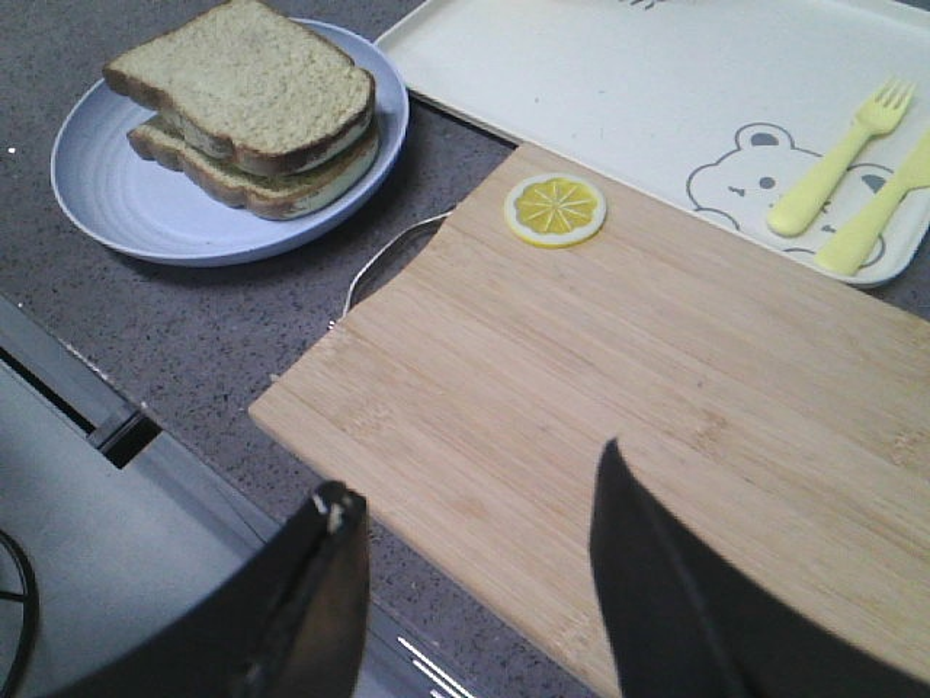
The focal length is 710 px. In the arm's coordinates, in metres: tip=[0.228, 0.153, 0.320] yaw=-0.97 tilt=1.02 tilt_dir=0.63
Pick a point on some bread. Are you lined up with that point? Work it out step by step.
Bread: pixel (243, 76)
Spot straight below the gripper: below the image
Error right in the image ≈ -0.143 m
Error up in the image ≈ 0.347 m
Image right, in the arm's axes = (cos(yaw), sin(yaw)) = (cos(-0.97), sin(-0.97)) = (0.565, -0.825)
Image up, in the arm's axes = (-sin(yaw), cos(yaw)) = (0.825, 0.565)
Move = error right × image right + error up × image up = -0.143 × (0.565, -0.825) + 0.347 × (0.825, 0.565) = (0.205, 0.314) m
Target = tip + move = (0.228, 0.153) + (0.205, 0.314) = (0.433, 0.467) m
Distance to move = √(0.205² + 0.314²) = 0.375 m
Lined up (within 0.02 m)? 0.375 ≥ 0.02, so no
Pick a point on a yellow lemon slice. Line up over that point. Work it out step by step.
Yellow lemon slice: pixel (555, 210)
Spot straight below the gripper: below the image
Error right in the image ≈ 0.041 m
Error up in the image ≈ 0.262 m
Image right, in the arm's axes = (cos(yaw), sin(yaw)) = (cos(-0.97), sin(-0.97)) = (0.565, -0.825)
Image up, in the arm's axes = (-sin(yaw), cos(yaw)) = (0.825, 0.565)
Move = error right × image right + error up × image up = 0.041 × (0.565, -0.825) + 0.262 × (0.825, 0.565) = (0.239, 0.114) m
Target = tip + move = (0.228, 0.153) + (0.239, 0.114) = (0.467, 0.267) m
Distance to move = √(0.239² + 0.114²) = 0.265 m
Lined up to begin with (within 0.02 m)? 0.265 ≥ 0.02, so no
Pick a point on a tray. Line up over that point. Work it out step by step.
Tray: pixel (612, 87)
Spot straight below the gripper: below the image
Error right in the image ≈ 0.092 m
Error up in the image ≈ 0.393 m
Image right, in the arm's axes = (cos(yaw), sin(yaw)) = (cos(-0.97), sin(-0.97)) = (0.565, -0.825)
Image up, in the arm's axes = (-sin(yaw), cos(yaw)) = (0.825, 0.565)
Move = error right × image right + error up × image up = 0.092 × (0.565, -0.825) + 0.393 × (0.825, 0.565) = (0.376, 0.146) m
Target = tip + move = (0.228, 0.153) + (0.376, 0.146) = (0.604, 0.299) m
Distance to move = √(0.376² + 0.146²) = 0.403 m
Lined up to begin with (within 0.02 m)? 0.403 ≥ 0.02, so no
